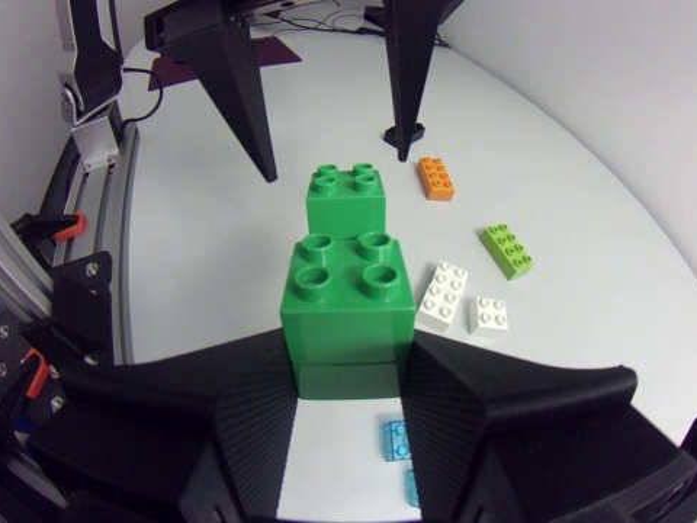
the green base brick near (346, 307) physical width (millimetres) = 30
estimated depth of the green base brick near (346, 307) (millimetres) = 74
